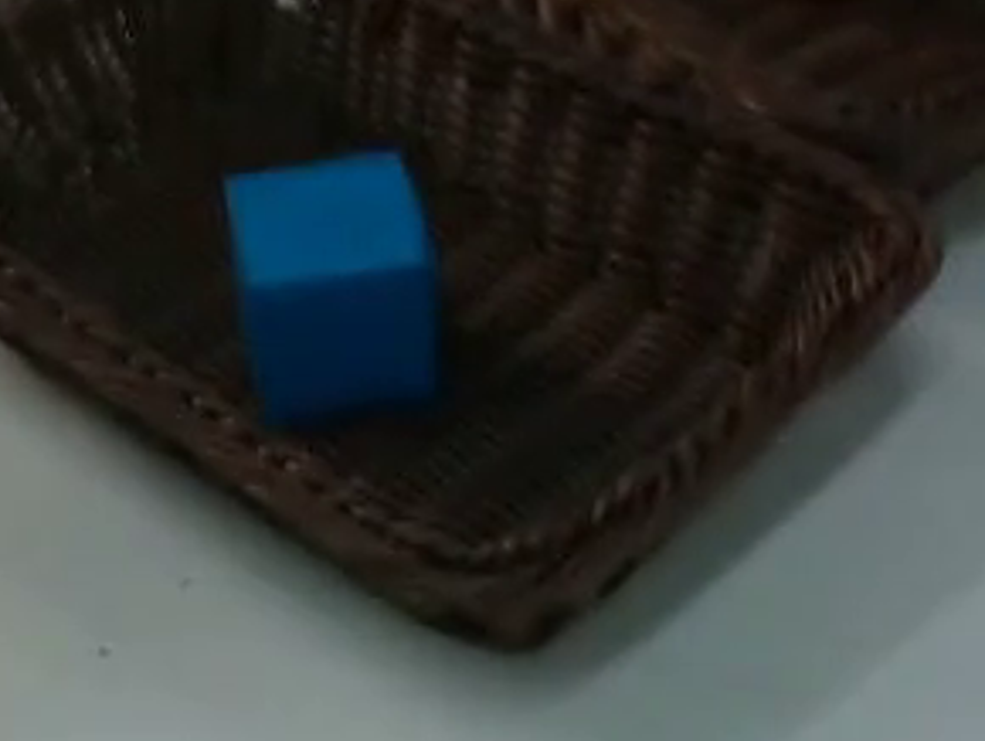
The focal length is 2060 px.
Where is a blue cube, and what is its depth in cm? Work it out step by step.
Pixel: (334, 266)
Edges: (316, 166), (359, 410)
Apparent span = √((359 - 316)² + (410 - 166)²) = 248 px
Real span ≈ 6.7 cm
Distance from the camera = focal length · real span / apparent span = 2060 · 6.7 / 248 = 55.7 cm
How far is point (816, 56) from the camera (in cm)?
68.4
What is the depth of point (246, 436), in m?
0.51
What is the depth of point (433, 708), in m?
0.52
